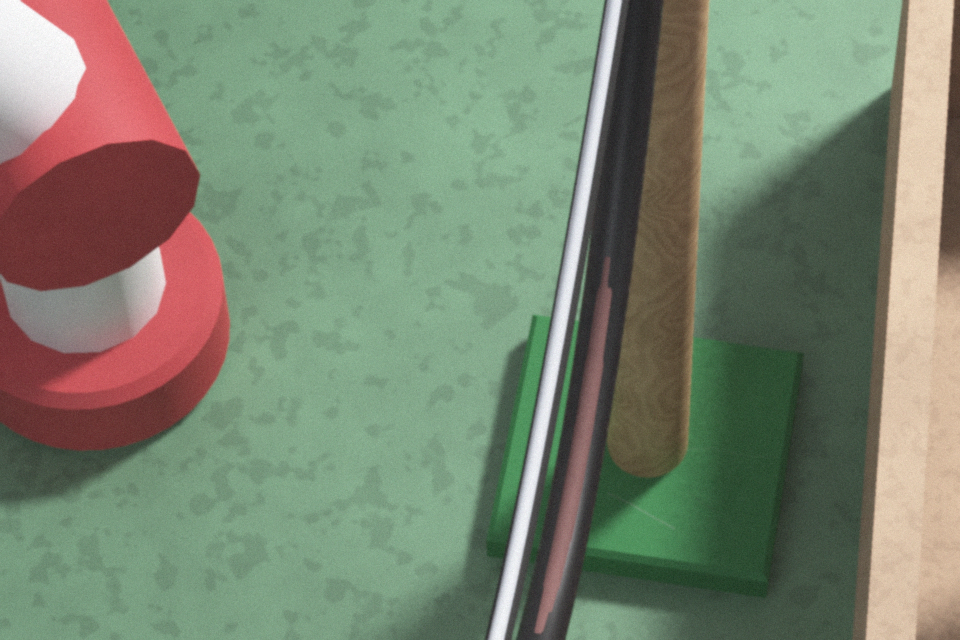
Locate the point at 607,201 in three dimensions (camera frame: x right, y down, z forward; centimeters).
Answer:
(3.3, -3.0, 90.8)

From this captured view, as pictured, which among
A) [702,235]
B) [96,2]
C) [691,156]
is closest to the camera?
[691,156]

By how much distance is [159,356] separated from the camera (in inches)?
45.69

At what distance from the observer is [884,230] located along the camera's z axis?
3.876 feet

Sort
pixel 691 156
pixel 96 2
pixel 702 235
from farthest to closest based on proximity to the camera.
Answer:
pixel 702 235, pixel 96 2, pixel 691 156

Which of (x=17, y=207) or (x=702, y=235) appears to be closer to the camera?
(x=17, y=207)

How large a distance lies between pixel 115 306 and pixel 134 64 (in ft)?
0.310

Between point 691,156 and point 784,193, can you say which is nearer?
point 691,156

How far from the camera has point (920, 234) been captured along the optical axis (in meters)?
1.077

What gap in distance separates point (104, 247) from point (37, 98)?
0.066 meters

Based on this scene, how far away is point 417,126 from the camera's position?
4.098 feet

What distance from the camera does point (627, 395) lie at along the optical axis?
111.5cm

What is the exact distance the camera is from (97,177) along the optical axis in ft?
3.490

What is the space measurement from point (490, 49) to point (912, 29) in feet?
0.654

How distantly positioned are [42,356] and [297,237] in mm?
110

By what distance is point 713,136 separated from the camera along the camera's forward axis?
4.080ft

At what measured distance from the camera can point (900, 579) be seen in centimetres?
101.5

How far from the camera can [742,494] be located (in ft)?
3.775

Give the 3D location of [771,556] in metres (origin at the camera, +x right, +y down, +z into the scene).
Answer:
(0.094, 0.076, 1.140)

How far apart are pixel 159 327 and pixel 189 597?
90mm

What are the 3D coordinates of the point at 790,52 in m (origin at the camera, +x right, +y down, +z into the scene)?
(0.111, -0.095, 1.262)

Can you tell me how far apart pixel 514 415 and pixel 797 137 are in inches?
6.16
